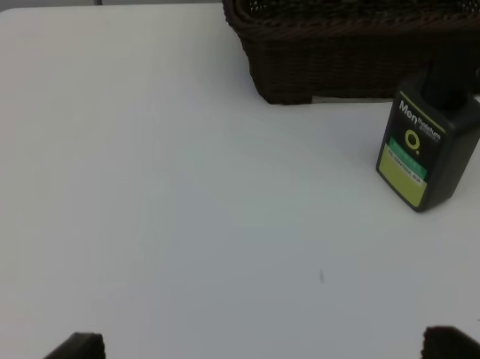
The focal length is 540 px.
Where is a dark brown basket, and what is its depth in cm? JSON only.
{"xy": [350, 62], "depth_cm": 47.5}
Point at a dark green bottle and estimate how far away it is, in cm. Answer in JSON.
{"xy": [429, 146], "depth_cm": 38.3}
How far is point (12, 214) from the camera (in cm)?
43.8
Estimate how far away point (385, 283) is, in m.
0.398
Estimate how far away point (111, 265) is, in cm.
40.9
